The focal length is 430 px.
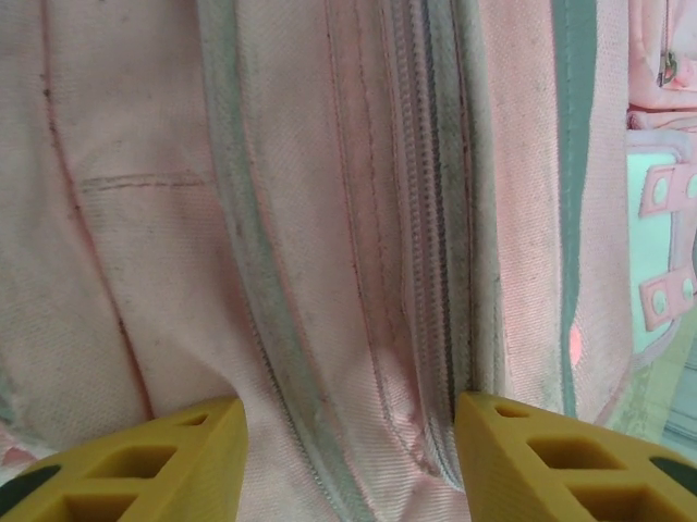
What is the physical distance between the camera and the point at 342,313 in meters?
0.10

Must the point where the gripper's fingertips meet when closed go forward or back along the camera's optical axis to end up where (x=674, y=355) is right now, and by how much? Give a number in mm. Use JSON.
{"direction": "forward", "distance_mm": 493}

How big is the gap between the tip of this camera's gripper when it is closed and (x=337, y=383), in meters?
0.007

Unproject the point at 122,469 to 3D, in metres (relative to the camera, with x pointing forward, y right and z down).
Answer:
(0.071, -0.038, 0.036)

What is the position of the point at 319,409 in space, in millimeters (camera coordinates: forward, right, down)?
(96, -6, 34)

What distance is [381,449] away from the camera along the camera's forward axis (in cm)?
10.0

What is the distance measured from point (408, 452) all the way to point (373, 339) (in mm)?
30

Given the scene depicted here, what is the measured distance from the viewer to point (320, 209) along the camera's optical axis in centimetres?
8.8

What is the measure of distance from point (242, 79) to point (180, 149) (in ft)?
0.06

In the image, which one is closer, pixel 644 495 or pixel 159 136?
pixel 644 495

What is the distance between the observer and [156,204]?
3.12 inches

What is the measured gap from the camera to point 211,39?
0.07 metres

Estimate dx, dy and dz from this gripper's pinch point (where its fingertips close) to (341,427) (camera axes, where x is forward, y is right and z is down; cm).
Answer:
(0.4, -0.1, 0.5)

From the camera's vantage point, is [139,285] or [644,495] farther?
[139,285]

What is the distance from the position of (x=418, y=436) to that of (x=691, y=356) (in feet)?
2.60

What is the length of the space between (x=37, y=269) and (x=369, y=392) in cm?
7.0

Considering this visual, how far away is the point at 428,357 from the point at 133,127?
0.241 ft

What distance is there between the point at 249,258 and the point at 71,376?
0.04m

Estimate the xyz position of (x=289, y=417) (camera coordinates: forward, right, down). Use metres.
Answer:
(0.094, -0.012, 0.035)

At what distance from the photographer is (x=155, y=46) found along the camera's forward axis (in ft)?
0.25

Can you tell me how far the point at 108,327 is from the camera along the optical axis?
0.257 ft

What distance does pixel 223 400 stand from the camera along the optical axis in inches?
3.45

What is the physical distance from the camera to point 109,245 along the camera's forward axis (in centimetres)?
7.5

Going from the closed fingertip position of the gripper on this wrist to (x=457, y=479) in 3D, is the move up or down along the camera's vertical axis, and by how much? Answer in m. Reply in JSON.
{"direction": "down", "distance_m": 0.020}
